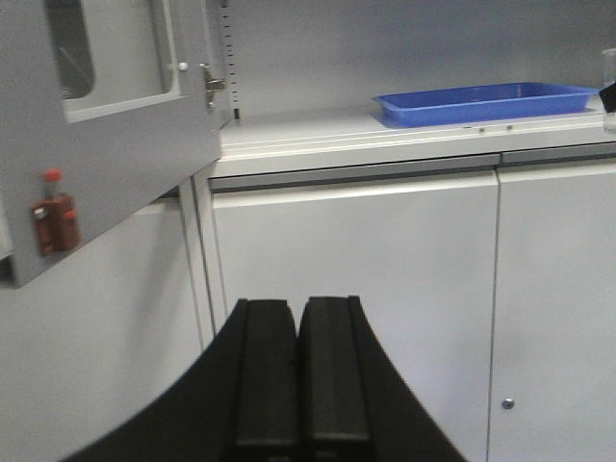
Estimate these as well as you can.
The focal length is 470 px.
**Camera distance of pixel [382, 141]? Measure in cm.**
71.9cm

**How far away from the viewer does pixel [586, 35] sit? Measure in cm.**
107.9cm

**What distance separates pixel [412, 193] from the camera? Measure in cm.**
71.1cm

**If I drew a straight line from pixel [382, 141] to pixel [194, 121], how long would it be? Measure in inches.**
11.1in

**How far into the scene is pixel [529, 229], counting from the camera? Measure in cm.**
72.5cm

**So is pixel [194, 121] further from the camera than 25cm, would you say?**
yes

